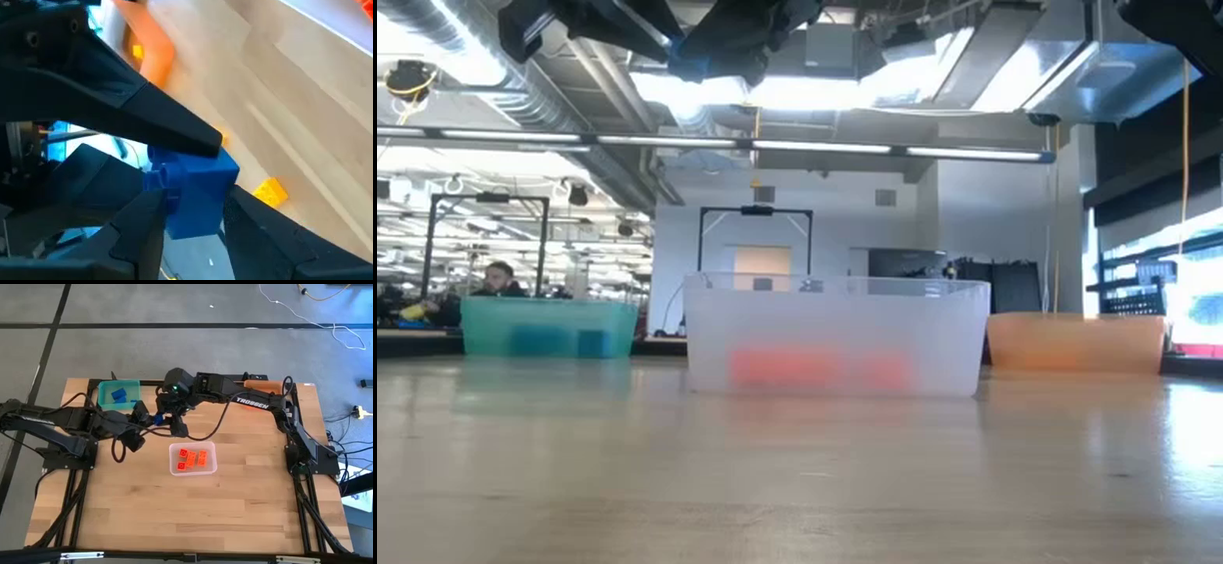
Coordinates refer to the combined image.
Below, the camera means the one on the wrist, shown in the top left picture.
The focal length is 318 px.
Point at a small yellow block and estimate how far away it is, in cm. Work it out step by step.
Location: (270, 191)
Edges: (261, 183), (282, 204)
Size in the image = sqrt((282 - 261)^2 + (204 - 183)^2) = 30 px
Physical size: about 3.8 cm
Distance = focal length * physical size / size in the image = 318 * 3.8 / 30 = 40.3 cm
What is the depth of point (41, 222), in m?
0.14
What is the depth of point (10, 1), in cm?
11.3
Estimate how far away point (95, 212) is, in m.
0.14
